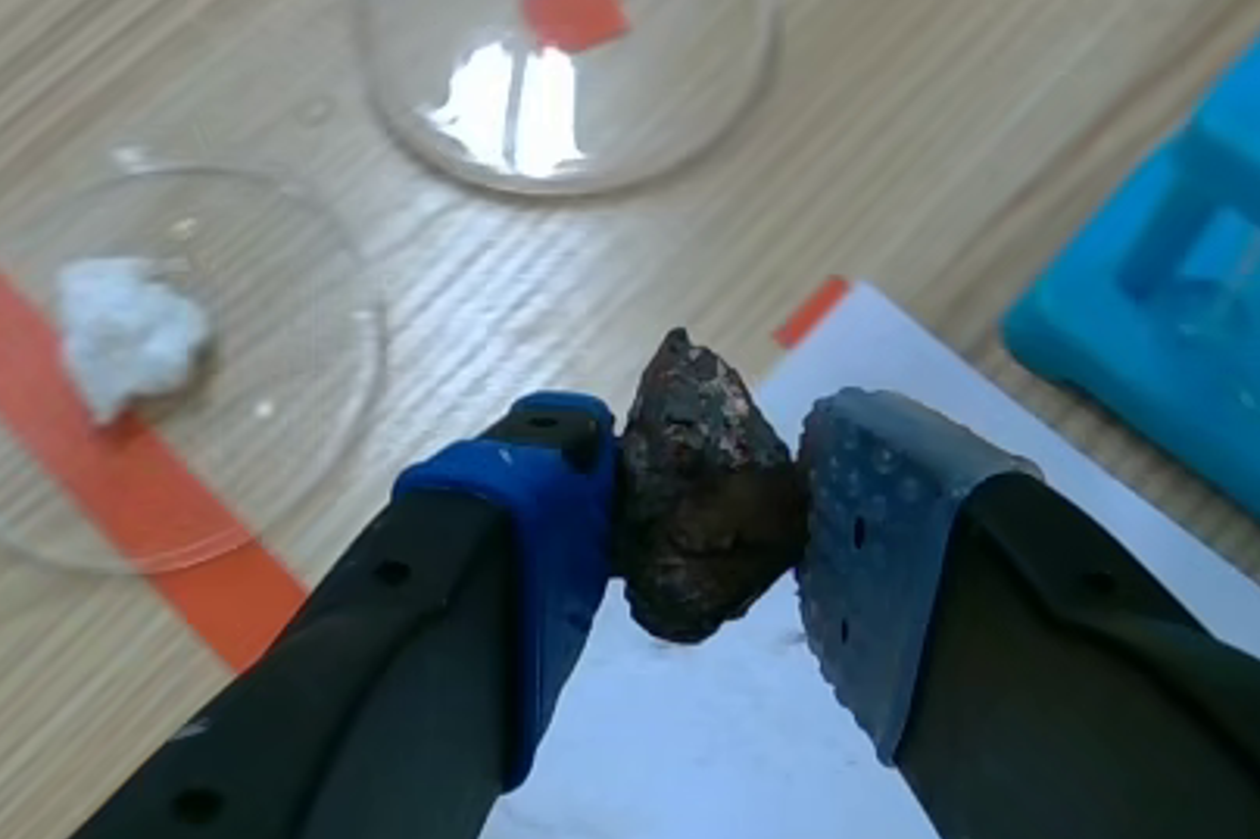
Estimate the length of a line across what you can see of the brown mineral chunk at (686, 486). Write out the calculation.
True span ~ 2.1 cm
Edge pixels: (619, 482), (806, 495)
Span in pixels = sqrt((806 - 619)**2 + (495 - 482)**2) = 187 px
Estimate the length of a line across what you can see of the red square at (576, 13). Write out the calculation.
True span ~ 2.2 cm
Edge pixels: (528, 30), (619, 0)
Span in pixels = sqrt((619 - 528)**2 + (30 - 0)**2) = 96 px
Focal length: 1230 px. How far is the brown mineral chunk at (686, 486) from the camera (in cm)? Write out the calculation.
Depth = focal length * true span / span in pixels = 1230 * 2.1 / 187 = 13.8 cm
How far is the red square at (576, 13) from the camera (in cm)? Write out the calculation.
Depth = focal length * true span / span in pixels = 1230 * 2.2 / 96 = 28.2 cm
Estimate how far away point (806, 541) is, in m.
0.14
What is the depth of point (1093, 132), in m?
0.25
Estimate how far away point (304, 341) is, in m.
0.24
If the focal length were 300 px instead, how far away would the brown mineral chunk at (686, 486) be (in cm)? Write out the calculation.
Depth = focal length * true span / span in pixels = 300 * 2.1 / 187 = 3.4 cm
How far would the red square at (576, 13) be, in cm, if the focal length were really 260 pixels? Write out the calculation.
Depth = focal length * true span / span in pixels = 260 * 2.2 / 96 = 6.0 cm
